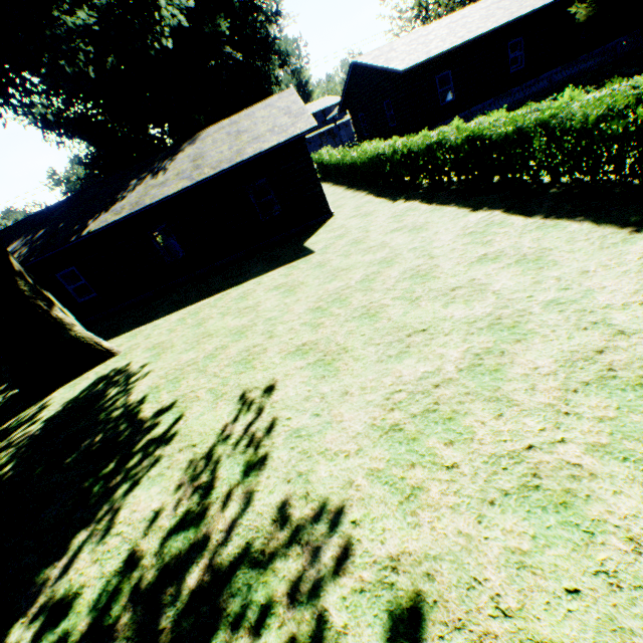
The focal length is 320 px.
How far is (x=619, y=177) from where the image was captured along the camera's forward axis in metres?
6.14

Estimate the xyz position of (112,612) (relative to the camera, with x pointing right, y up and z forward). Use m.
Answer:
(-2.12, -2.95, 3.26)

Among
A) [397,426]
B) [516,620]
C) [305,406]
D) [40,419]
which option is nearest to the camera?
[516,620]

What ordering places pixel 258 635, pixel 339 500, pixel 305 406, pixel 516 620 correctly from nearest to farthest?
pixel 516 620, pixel 258 635, pixel 339 500, pixel 305 406

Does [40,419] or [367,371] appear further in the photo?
[40,419]

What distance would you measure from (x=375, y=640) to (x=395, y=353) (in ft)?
10.7

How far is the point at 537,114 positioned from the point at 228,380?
351 inches

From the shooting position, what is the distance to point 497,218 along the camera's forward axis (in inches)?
300

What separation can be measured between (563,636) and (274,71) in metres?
37.1

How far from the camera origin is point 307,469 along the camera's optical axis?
12.4 feet

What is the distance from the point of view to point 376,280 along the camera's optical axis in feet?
24.1

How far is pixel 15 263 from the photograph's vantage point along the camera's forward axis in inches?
378

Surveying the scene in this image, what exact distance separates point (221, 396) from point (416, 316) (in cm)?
374

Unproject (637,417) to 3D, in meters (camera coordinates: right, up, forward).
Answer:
(2.83, -0.86, 2.88)

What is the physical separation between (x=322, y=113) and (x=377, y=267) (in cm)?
6874

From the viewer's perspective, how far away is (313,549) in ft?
9.87

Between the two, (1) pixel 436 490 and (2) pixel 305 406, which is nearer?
(1) pixel 436 490

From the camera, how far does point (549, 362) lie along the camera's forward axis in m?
3.72

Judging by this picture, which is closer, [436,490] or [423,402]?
[436,490]

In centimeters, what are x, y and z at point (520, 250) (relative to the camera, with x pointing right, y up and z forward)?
(372, 132, 600)

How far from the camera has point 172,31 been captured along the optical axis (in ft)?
72.7

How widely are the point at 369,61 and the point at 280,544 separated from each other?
26.1 meters

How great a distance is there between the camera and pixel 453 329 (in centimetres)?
488
